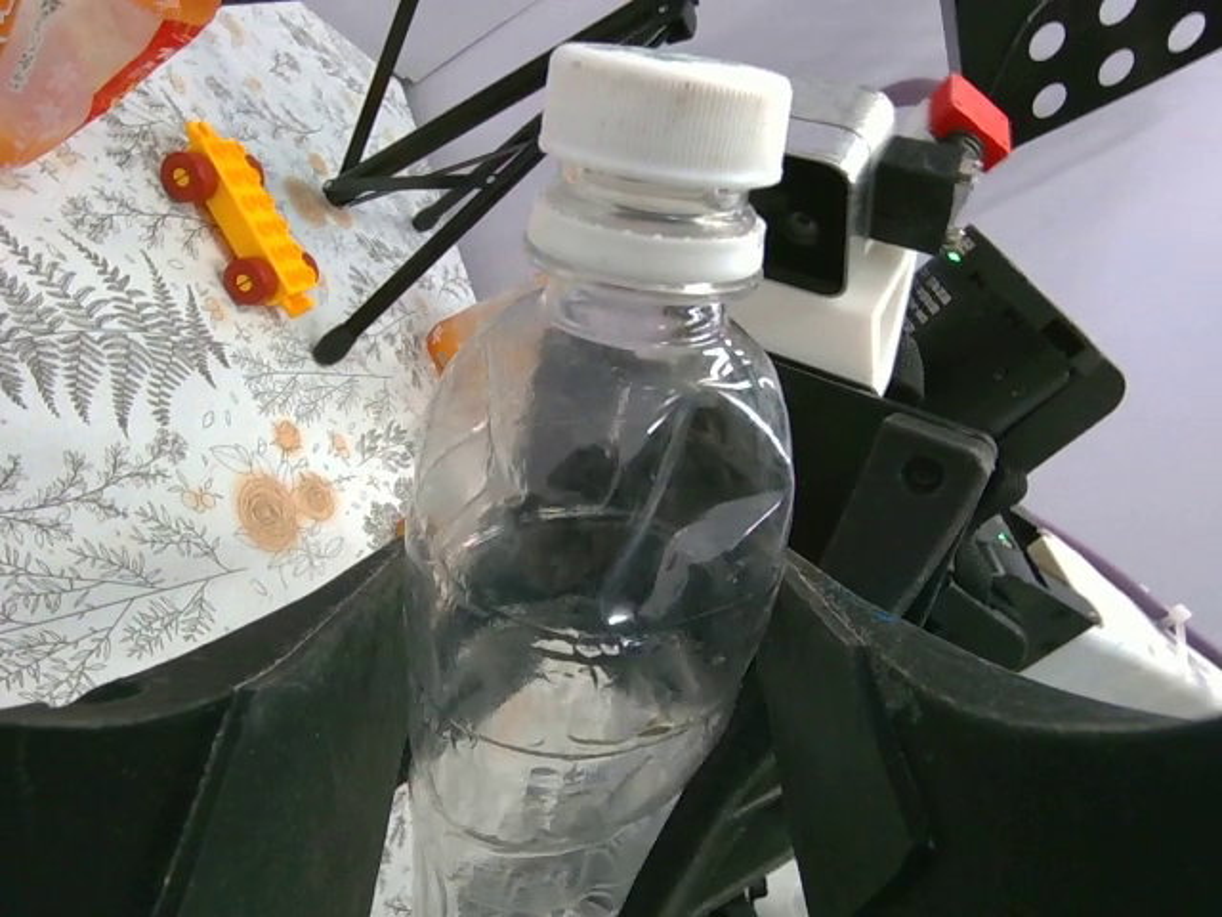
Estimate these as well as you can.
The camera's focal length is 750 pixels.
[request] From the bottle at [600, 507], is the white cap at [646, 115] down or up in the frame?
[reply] up
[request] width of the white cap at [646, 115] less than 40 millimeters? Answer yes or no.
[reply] Yes.
